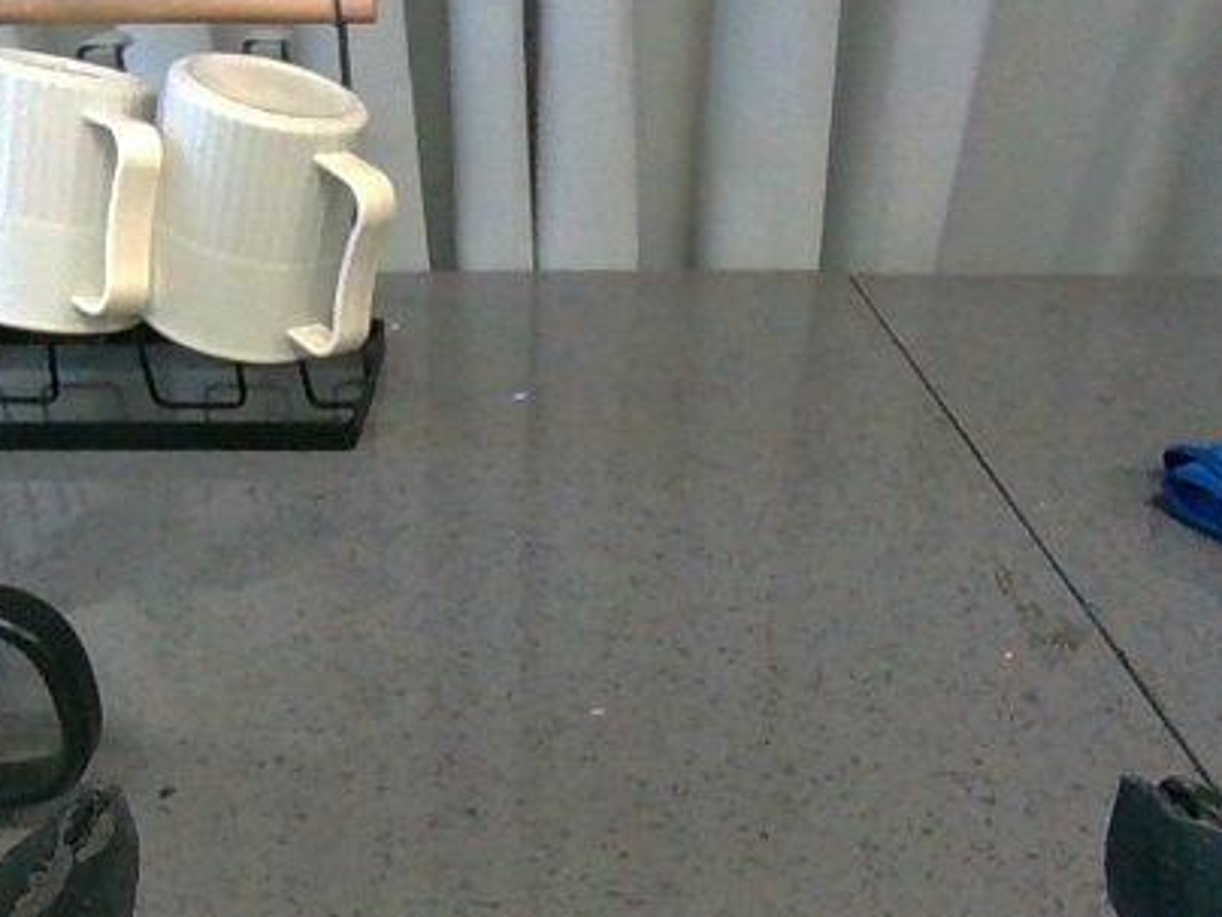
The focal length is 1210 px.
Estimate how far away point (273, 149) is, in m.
0.432
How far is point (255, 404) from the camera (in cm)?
56.1
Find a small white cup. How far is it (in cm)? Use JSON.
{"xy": [52, 155], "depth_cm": 45.2}
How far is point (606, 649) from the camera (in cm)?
39.3
